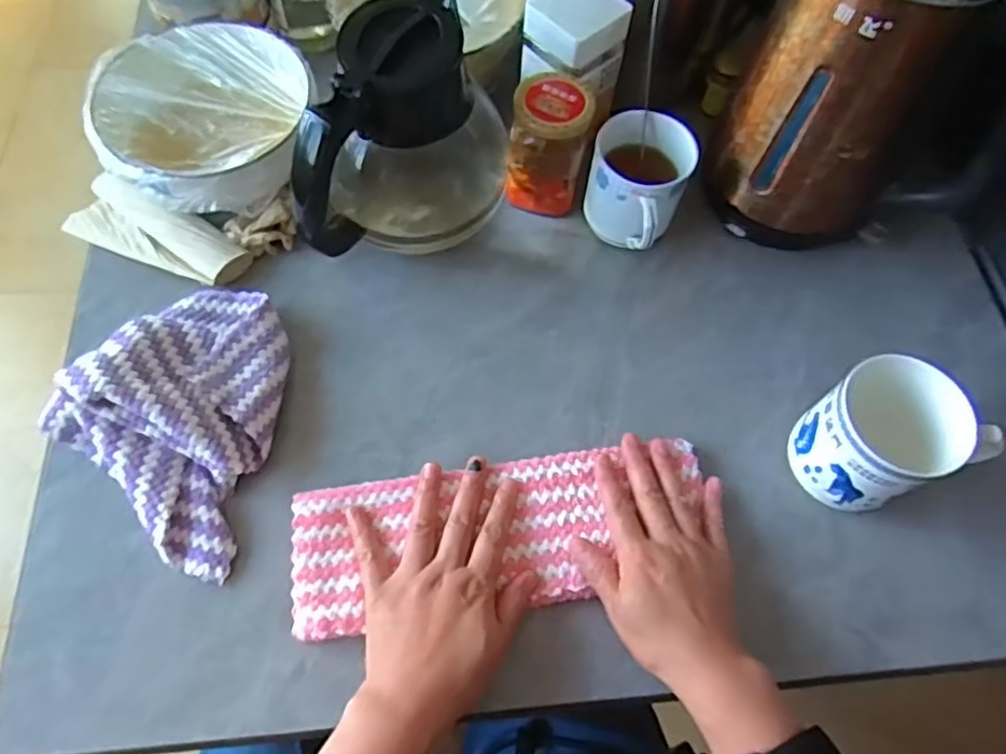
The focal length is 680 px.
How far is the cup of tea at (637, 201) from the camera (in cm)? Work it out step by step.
Endpoints: (664, 113), (604, 242)
Real size ≈ 11.8 cm
Size in the image = √((664 − 604)² + (242 − 113)²) = 142 px
Depth = focal length × real size ÷ size in the image = 680 × 11.8 ÷ 142 = 56.5 cm
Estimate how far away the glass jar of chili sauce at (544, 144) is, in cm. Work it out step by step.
Endpoints: (561, 73), (534, 214)
Real size ≈ 12.1 cm
Size in the image = √((561 − 534)² + (214 − 73)²) = 144 px
Depth = focal length × real size ÷ size in the image = 680 × 12.1 ÷ 144 = 57.1 cm
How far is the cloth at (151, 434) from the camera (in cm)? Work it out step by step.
Endpoints: (254, 290), (166, 564)
Real size ≈ 20.4 cm
Size in the image = √((254 − 166)² + (564 − 290)²) = 288 px
Depth = focal length × real size ÷ size in the image = 680 × 20.4 ÷ 288 = 48.2 cm
